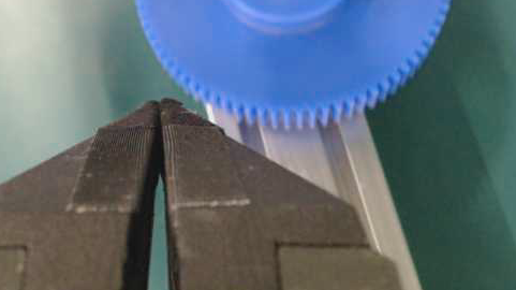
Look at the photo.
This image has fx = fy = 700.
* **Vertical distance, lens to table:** 287 millimeters
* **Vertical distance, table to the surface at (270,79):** 51 millimeters
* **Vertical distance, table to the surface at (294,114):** 47 millimeters
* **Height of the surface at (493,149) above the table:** 0 millimeters
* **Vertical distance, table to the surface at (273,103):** 50 millimeters
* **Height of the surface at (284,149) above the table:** 26 millimeters
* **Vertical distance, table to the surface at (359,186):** 24 millimeters
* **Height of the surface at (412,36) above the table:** 50 millimeters
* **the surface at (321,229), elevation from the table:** 211 millimeters
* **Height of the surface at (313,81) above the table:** 50 millimeters
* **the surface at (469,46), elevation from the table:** 0 millimeters
